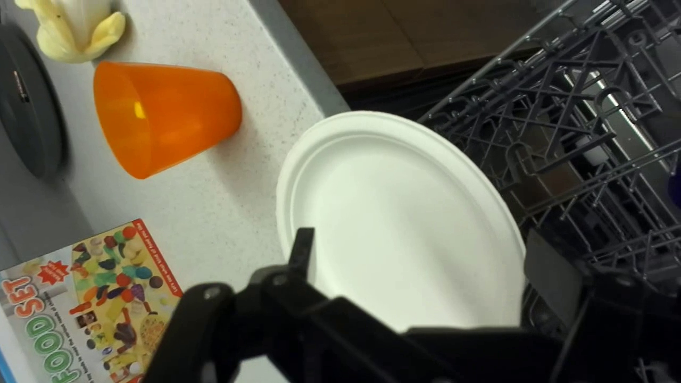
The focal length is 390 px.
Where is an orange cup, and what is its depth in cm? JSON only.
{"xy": [168, 107], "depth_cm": 24.9}
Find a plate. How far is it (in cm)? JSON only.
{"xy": [419, 250], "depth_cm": 23.2}
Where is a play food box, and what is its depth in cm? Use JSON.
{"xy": [91, 297], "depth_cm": 45.1}
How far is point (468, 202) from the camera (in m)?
0.190
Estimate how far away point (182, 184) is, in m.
0.413
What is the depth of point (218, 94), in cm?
28.5
